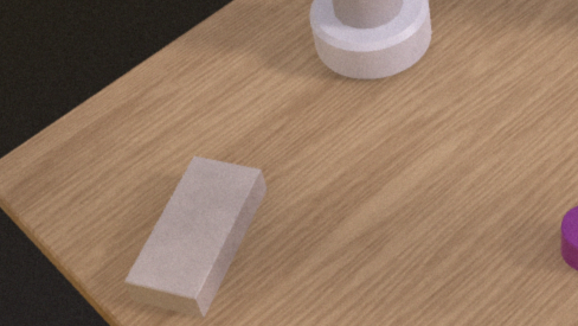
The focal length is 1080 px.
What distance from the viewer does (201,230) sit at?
66.5cm

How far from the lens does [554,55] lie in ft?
2.414

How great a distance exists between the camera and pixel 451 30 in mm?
768

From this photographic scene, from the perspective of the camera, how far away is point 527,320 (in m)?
0.610

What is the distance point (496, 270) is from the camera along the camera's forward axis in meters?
0.635

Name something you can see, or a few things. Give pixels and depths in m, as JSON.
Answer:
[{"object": "box", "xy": [197, 236], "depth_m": 0.663}]

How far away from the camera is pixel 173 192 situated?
0.689 meters

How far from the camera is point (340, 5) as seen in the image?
28.59 inches
